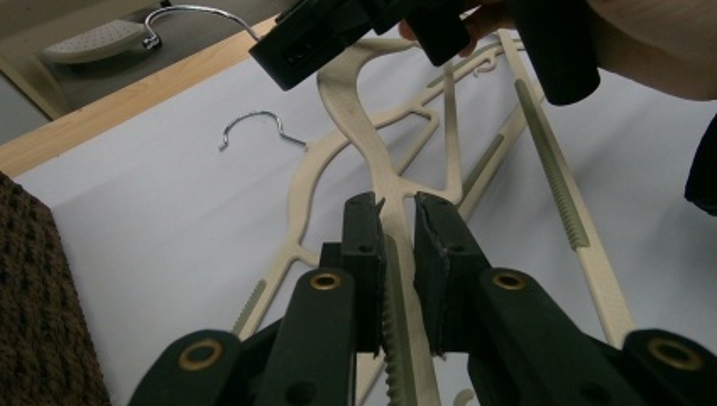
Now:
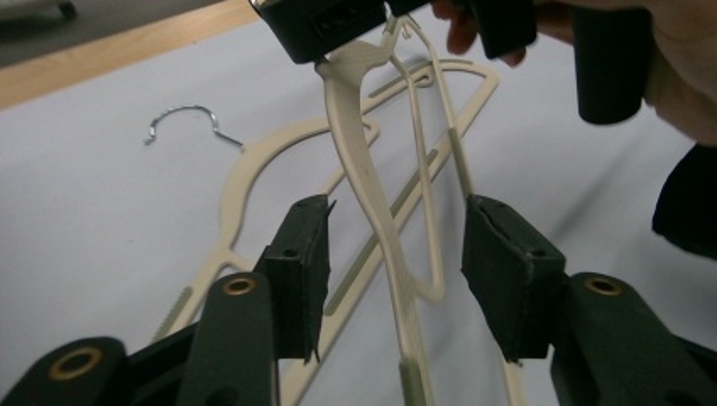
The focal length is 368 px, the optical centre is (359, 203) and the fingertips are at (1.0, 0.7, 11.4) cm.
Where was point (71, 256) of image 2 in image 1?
[163, 255]
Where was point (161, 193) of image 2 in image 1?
[235, 195]
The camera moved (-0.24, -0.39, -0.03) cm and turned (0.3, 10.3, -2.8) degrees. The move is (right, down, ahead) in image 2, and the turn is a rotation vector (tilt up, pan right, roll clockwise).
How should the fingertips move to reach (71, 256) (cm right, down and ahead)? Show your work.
Same point in image 1: (163, 255)
Lens distortion: small
With the camera's turn undone = (163, 255) rotated by (-0.3, -10.3, 2.8) degrees = (65, 251)
Disparity in x = 65 - 71 = -6 px, too small to triangulate
Depth ≈ 21.3 cm
Right of the camera = (x - centre x) * depth / focal length = (71 - 359) * 21.3 / 368 = -16.7 cm
Down from the camera = (y - centre y) * depth / focal length = (256 - 203) * 21.3 / 368 = 3.1 cm
Offset = (right, down, depth) - fingertips = (-16.7, 3.1, 21.3) - (1.0, 0.7, 11.4) = (-17.7, 2.4, 9.9) cm
Is that point where the fingertips would close? no
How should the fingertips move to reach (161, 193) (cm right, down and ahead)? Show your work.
Same point in image 1: (235, 195)
Lens distortion: small
With the camera's turn undone = (235, 195) rotated by (-0.3, -10.3, 2.8) degrees = (156, 188)
Disparity in x = 156 - 161 = -5 px, too small to triangulate
Depth ≈ 24.3 cm
Right of the camera = (x - centre x) * depth / focal length = (161 - 359) * 24.3 / 368 = -13.1 cm
Down from the camera = (y - centre y) * depth / focal length = (193 - 203) * 24.3 / 368 = -0.7 cm
Offset = (right, down, depth) - fingertips = (-13.1, -0.7, 24.3) - (1.0, 0.7, 11.4) = (-14.1, -1.4, 12.9) cm
Is that point where the fingertips would close? no
